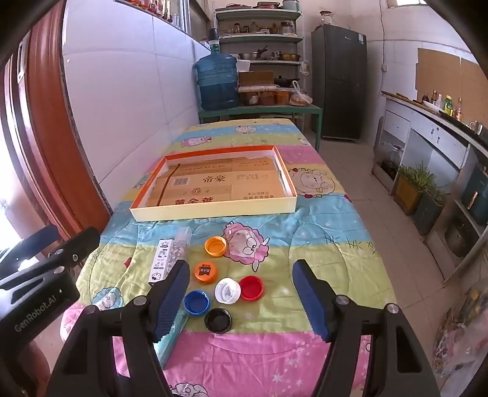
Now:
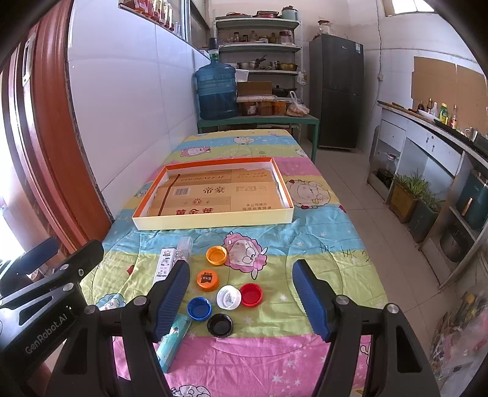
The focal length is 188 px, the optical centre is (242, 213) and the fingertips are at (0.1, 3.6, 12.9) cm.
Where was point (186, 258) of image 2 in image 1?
[183, 249]
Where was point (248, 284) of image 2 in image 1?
[248, 276]
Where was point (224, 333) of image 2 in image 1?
[222, 328]
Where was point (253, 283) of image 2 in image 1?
[254, 276]
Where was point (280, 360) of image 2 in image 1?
[281, 359]
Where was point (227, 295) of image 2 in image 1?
[226, 288]
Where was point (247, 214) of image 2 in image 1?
[248, 203]
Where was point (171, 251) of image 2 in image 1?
[169, 243]
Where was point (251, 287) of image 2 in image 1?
[251, 279]
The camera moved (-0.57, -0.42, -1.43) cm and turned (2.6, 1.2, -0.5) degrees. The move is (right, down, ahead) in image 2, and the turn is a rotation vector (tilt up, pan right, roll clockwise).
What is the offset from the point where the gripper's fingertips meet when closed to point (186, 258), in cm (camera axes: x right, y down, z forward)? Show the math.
Same point in image 1: (183, 249)
Lens distortion: small
With the camera's turn undone = (183, 249) rotated by (-2.6, -1.2, 0.5) degrees = (178, 258)
Parallax in x = 178 − 186 = -8 px, too small to triangulate
Depth ≈ 26.4 cm
Right of the camera ≈ -8.3 cm
Down from the camera ≈ 6.6 cm
From the fingertips = (right, down, depth) − fingertips = (-8.3, 6.6, 26.4) − (0.1, 3.6, 12.9) = (-8.4, 3.0, 13.5) cm
Would closing now pinch that exact spot? no
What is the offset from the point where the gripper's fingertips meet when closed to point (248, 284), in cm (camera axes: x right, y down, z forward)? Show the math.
Same point in image 1: (248, 276)
Lens distortion: small
With the camera's turn undone = (248, 276) rotated by (-2.6, -1.2, 0.5) degrees = (244, 286)
Parallax in x = 244 − 248 = -4 px, too small to triangulate
Depth ≈ 23.1 cm
Right of the camera ≈ 0.9 cm
Down from the camera ≈ 9.1 cm
From the fingertips = (right, down, depth) − fingertips = (0.9, 9.1, 23.1) − (0.1, 3.6, 12.9) = (0.8, 5.5, 10.2) cm
Would closing now pinch that exact spot? no
